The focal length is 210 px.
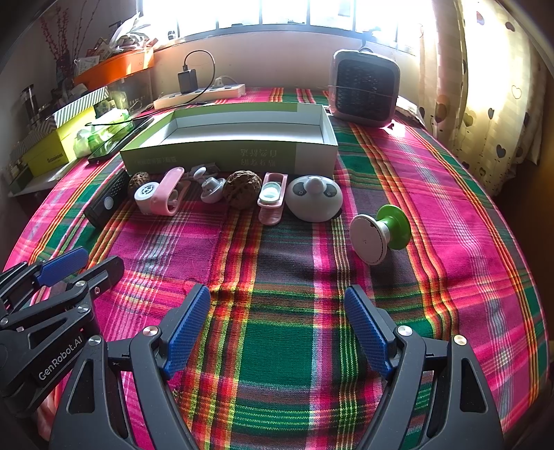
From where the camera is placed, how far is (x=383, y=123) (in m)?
0.29

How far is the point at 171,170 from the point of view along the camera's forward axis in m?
0.17

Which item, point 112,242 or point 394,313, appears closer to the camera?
point 394,313

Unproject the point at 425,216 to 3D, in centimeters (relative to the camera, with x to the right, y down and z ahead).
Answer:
(14.2, -1.5, 16.6)

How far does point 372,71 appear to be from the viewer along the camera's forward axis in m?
0.23

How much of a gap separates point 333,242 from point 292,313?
0.199ft

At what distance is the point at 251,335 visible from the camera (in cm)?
10.5

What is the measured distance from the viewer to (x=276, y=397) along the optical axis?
3.21 inches

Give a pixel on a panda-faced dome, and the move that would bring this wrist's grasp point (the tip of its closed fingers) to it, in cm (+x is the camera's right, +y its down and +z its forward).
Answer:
[314, 198], offset (2.8, -6.1, 2.6)

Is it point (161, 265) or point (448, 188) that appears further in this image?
point (448, 188)

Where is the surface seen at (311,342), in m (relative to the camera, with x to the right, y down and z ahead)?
(0.019, 0.059, 0.102)

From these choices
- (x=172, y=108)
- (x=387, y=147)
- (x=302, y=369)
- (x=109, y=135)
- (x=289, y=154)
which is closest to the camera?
(x=302, y=369)

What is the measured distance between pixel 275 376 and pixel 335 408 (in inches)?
1.42

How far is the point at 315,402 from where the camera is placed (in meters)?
0.08

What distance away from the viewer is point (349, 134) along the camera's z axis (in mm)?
278

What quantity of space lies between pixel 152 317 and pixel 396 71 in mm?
422

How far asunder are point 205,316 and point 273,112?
287 millimetres

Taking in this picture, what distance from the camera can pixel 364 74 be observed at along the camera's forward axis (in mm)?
243
